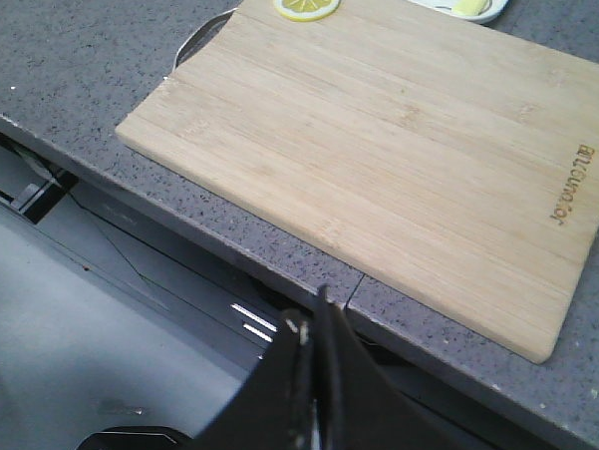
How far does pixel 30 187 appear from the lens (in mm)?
642

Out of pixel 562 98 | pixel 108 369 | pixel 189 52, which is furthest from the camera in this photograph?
pixel 108 369

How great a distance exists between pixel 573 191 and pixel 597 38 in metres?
0.18

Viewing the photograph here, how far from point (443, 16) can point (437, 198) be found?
182mm

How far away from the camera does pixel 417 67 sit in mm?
385

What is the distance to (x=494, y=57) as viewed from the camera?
385mm

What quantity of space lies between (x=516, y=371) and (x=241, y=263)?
18.6 cm

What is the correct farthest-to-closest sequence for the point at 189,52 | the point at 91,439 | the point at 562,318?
the point at 91,439, the point at 189,52, the point at 562,318

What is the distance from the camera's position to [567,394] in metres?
0.28

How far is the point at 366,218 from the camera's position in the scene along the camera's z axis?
323 mm

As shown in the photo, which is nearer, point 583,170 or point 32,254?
point 583,170

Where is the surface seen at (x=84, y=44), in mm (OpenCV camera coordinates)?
(-193, -162, 441)

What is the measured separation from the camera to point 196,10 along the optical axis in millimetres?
457

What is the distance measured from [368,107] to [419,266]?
5.23 inches

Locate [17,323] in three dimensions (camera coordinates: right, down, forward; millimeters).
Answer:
(-679, 237, 1205)

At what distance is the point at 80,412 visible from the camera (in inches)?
43.26

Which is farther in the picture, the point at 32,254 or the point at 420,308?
the point at 32,254

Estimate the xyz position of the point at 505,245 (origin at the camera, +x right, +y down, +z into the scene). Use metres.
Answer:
(0.128, 0.013, 0.307)

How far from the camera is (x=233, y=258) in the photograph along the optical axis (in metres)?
0.35

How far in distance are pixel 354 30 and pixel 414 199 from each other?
0.559 ft

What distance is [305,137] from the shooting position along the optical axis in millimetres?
357

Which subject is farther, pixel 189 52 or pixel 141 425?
pixel 141 425

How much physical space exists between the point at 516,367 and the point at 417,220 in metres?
0.10
